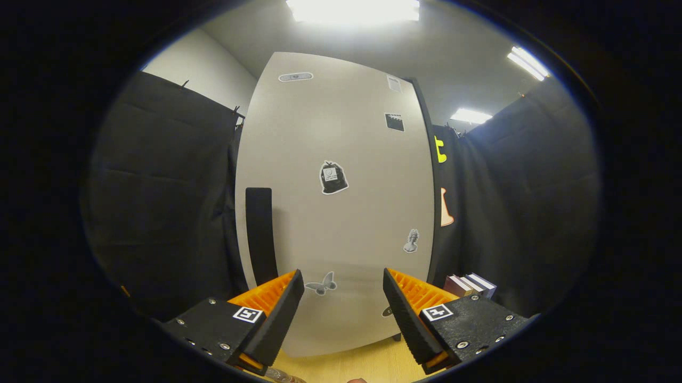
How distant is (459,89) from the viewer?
1.705m

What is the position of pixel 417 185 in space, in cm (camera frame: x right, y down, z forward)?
(13.1, -1.9, 27.3)

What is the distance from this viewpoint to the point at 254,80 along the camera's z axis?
57.02 inches

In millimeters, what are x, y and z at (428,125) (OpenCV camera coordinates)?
(179, -165, 296)

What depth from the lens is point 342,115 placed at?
0.767 feet

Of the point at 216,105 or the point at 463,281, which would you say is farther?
the point at 216,105

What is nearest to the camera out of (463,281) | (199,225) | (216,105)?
(463,281)

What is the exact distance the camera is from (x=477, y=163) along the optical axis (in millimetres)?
885

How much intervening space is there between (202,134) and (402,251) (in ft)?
3.778

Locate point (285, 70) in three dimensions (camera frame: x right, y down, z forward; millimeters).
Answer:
(-100, -253, 213)

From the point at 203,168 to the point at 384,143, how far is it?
2.928ft

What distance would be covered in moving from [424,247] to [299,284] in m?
0.234

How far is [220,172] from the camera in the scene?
70.3 centimetres

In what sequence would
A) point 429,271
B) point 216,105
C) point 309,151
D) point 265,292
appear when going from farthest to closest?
point 216,105
point 429,271
point 309,151
point 265,292

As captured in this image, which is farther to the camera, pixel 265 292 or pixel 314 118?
pixel 314 118

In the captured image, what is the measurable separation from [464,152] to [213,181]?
163.4cm

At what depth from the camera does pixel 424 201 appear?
0.276m

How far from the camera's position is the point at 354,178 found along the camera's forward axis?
23.4 centimetres

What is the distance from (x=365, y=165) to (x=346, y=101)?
12.6 cm

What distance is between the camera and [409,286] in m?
0.106

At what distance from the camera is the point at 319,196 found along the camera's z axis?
219mm

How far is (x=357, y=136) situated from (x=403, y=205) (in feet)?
0.462

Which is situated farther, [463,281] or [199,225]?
[199,225]
